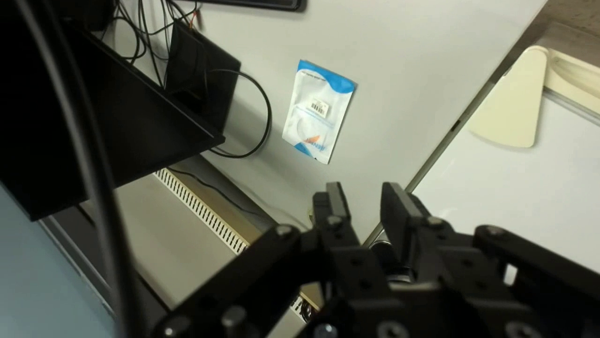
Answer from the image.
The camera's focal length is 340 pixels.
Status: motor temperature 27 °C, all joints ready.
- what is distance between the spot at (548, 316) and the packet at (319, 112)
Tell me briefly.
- About 26.1 in apart.
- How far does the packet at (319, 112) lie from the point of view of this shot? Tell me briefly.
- Approximately 29.3 in.
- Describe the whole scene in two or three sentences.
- A black robot gripper reaches in from the bottom of the view over a pale grey surface, where a small white and blue packet is lying. Black cables and a dark flat panel are on the left. On the right there is a white surface with a cream-coloured piece at its edge.
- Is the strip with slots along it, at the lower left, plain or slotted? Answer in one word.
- Slotted
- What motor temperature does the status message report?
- 27 °C
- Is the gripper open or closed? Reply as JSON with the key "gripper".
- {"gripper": "open"}
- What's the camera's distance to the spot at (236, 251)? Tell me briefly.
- It's roughly 34.0 in from the lens.
